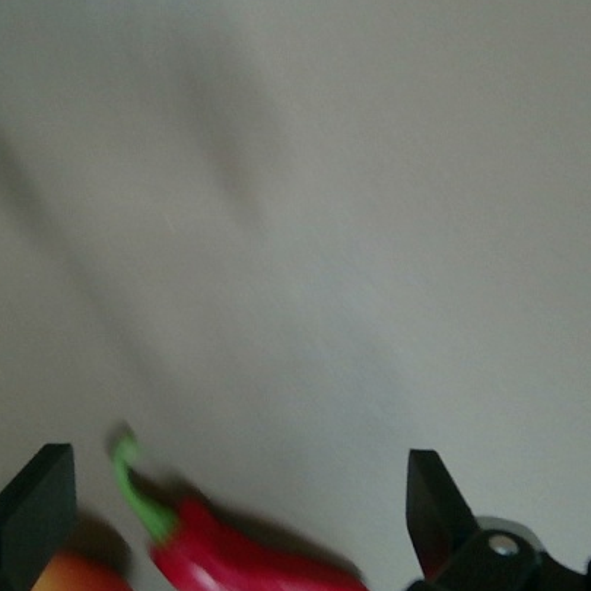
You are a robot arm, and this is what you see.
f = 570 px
Q: My fingers vs the chili pepper near <225, 571>: how far apart, left to right?
A: It comes to 1.5 centimetres left.
Q: Find how much the chili pepper near <225, 571> is above or below the end effector axis, per the wrist camera.
A: 9.5 centimetres down in the wrist view.
Q: fingertips to the chili pepper near <225, 571>, forward component along the gripper's axis only?
A: Looks like 10.1 centimetres.
